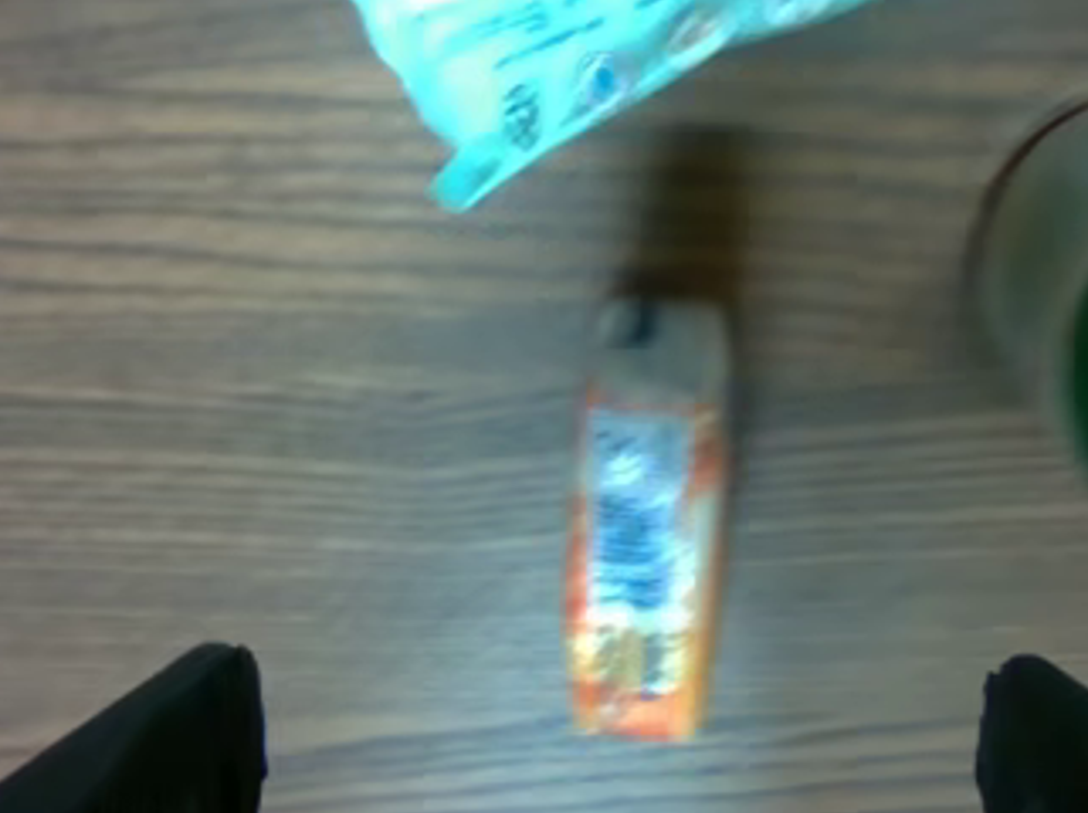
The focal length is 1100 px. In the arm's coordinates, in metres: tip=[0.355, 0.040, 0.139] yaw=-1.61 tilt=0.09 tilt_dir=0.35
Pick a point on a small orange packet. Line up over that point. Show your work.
Small orange packet: pixel (652, 475)
Where the gripper would land: (658, 233)
Error right in the image ~ 0.000 m
Error up in the image ~ -0.027 m
Image right, in the arm's axes = (cos(yaw), sin(yaw)) = (cos(-1.61), sin(-1.61)) = (-0.039, -0.999)
Image up, in the arm's axes = (-sin(yaw), cos(yaw)) = (0.999, -0.039)
Move = error right * image right + error up * image up = 0.000 * (-0.039, -0.999) + (-0.027) * (0.999, -0.039) = (-0.027, 0.001) m
Target = tip + move = (0.355, 0.040) + (-0.027, 0.001) = (0.328, 0.041) m
Distance to move = sqrt((-0.027)**2 + 0.001**2) = 0.027 m
Lined up before the move (within 0.02 m)? 0.027 >= 0.02, so no
